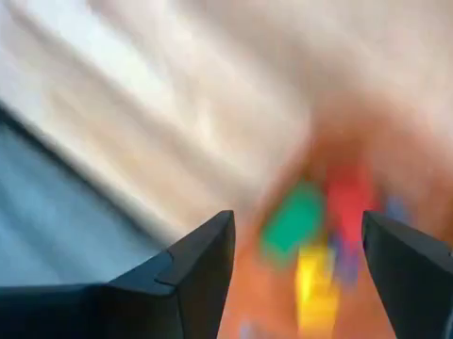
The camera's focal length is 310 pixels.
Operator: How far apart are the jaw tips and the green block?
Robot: 14.2 centimeters from the fingertips.
